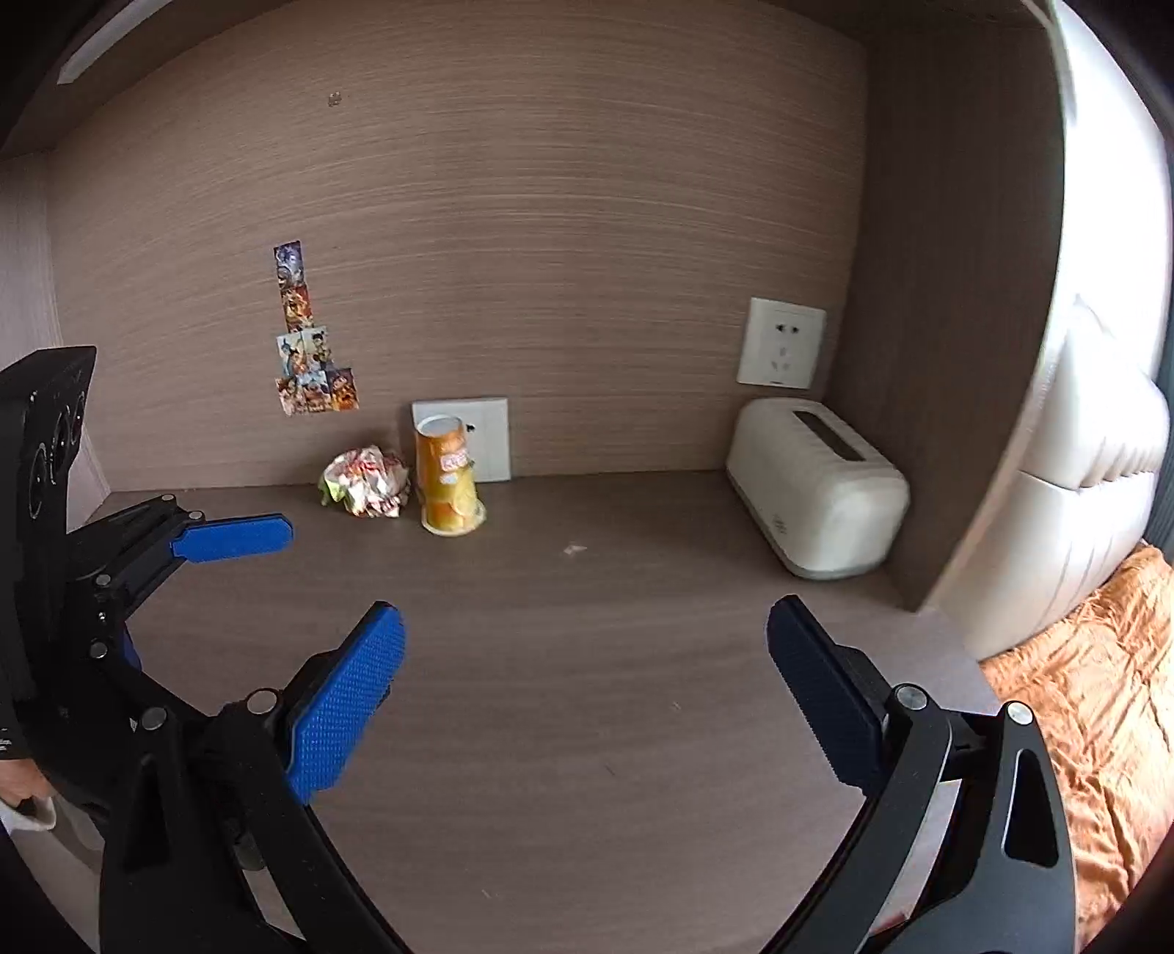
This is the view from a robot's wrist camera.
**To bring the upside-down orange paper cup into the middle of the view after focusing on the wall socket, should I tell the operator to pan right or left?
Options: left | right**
left

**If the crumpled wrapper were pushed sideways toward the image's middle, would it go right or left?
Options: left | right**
right

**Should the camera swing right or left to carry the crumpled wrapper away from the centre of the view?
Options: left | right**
right

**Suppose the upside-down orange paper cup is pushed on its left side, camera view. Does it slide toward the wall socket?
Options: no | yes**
yes

